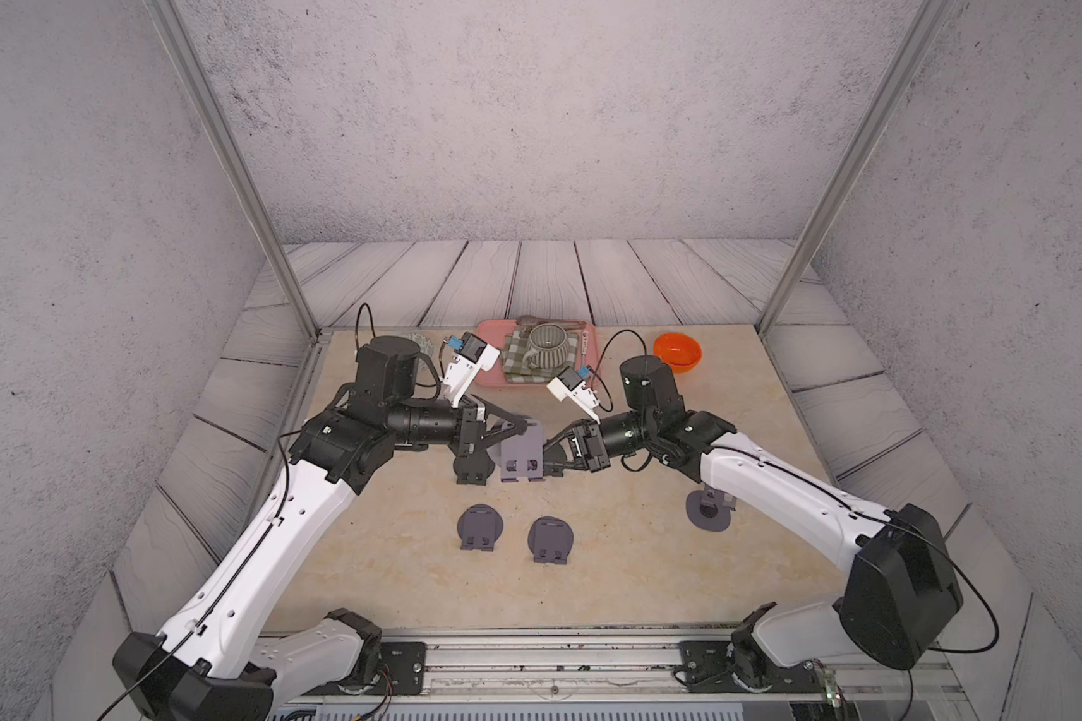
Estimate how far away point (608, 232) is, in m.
1.070
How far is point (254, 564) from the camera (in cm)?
41.6
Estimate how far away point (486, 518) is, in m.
0.901
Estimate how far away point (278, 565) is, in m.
0.419
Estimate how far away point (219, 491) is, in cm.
87.7
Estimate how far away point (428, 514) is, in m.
0.918
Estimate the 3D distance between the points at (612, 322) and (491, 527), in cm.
64.2
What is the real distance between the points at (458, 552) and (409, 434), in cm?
39.9
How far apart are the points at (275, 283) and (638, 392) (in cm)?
90.1
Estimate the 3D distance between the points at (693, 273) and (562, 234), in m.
0.343
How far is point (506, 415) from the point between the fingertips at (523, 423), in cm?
3.2
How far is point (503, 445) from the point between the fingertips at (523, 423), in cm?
3.9
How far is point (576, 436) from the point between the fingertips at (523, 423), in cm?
8.2
